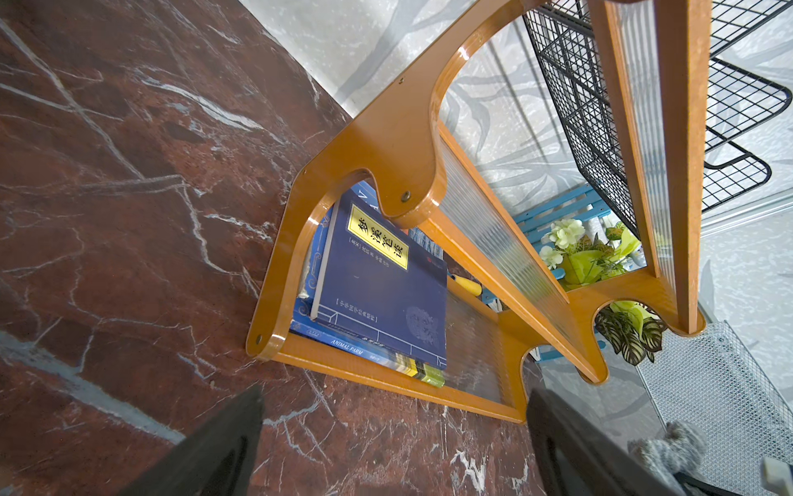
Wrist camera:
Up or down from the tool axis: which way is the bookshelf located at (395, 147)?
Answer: up
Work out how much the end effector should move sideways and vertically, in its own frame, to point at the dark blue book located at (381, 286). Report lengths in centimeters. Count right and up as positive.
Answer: (-1.3, -7.1)
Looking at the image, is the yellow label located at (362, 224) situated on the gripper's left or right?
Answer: left
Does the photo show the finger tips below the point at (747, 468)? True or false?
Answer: false
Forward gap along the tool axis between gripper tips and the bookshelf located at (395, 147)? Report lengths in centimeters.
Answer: 12.2
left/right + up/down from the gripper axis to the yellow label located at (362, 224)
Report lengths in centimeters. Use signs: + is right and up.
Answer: (-3.4, -2.2)
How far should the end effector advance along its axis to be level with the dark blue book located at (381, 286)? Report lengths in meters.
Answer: 0.169
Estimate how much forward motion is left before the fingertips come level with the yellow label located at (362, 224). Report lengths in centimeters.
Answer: 20.1
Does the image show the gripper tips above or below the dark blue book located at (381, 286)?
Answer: below
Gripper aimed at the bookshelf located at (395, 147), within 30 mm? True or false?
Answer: false
